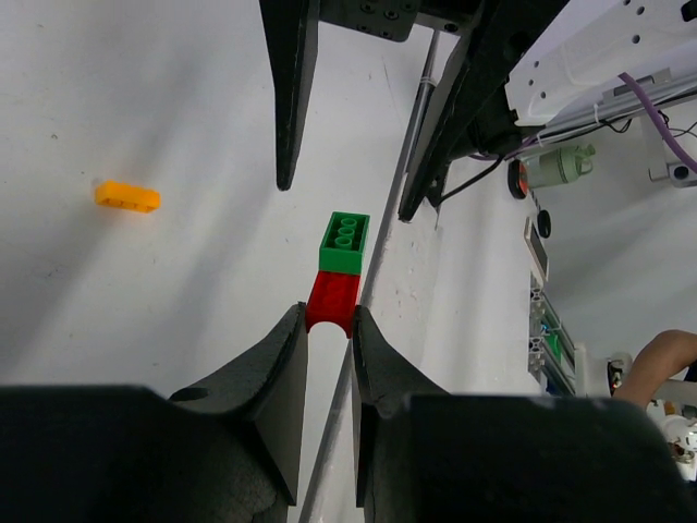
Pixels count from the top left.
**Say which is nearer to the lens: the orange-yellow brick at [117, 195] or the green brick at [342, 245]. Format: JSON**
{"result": "green brick"}

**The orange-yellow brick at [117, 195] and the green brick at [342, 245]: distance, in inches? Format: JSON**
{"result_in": 6.4}

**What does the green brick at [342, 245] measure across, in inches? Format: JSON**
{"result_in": 0.6}

